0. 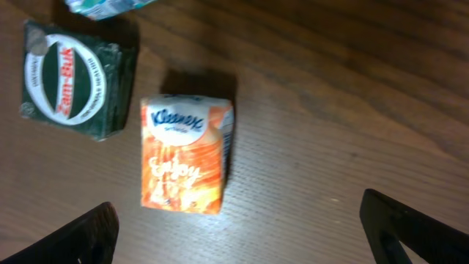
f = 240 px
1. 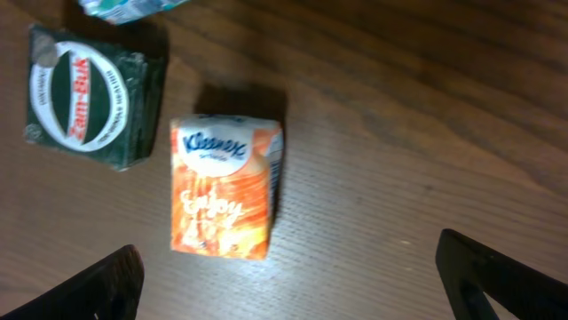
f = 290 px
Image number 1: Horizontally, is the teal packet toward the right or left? left
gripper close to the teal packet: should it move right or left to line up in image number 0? left
